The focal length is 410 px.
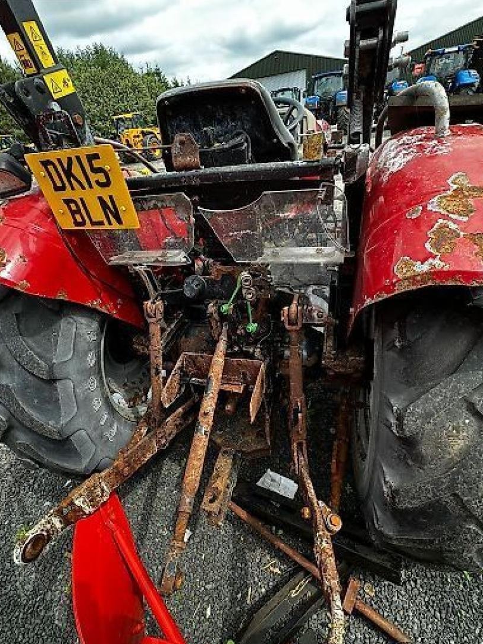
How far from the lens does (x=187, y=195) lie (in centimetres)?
160

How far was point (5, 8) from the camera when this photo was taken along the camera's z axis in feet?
6.62

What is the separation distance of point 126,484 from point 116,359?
0.63m

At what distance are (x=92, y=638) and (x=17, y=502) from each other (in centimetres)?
107

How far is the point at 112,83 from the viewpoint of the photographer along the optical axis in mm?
32951

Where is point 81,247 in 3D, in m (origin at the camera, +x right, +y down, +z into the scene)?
(-0.66, -0.31, 1.68)

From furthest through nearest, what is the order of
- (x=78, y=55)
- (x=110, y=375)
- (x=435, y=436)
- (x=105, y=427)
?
1. (x=78, y=55)
2. (x=110, y=375)
3. (x=105, y=427)
4. (x=435, y=436)

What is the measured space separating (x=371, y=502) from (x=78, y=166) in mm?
1432

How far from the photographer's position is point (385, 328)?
1.19 metres

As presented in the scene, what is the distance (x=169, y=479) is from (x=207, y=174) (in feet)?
4.84

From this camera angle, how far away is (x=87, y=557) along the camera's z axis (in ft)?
4.37

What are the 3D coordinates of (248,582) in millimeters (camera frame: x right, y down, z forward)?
(26, 1014, 1619)

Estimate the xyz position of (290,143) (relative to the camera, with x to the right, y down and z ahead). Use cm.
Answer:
(24, -88, 201)

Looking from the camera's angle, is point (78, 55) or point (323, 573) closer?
point (323, 573)

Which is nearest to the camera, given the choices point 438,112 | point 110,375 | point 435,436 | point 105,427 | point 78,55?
point 435,436

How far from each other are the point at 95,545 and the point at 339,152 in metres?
1.59

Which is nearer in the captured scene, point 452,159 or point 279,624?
point 452,159

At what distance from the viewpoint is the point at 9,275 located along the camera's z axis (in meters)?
1.41

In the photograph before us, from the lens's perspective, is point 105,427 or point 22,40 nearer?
point 105,427

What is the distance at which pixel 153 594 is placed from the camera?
126cm

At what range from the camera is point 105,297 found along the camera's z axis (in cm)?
173

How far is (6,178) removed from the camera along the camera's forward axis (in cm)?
156

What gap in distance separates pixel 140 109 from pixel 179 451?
35.5 metres
